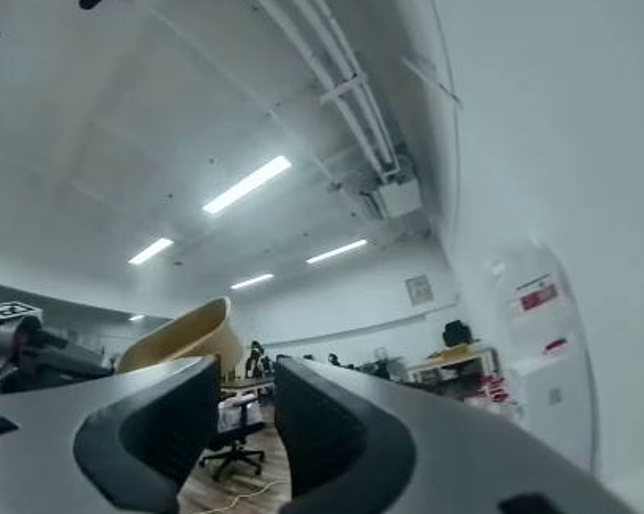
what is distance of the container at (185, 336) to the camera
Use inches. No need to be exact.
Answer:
11 in
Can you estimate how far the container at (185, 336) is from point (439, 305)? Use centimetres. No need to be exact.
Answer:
553 cm
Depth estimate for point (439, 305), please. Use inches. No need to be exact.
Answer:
198 in
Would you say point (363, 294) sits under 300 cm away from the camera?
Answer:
No
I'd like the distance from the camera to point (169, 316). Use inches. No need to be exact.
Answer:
187 in
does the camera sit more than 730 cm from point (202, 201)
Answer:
No
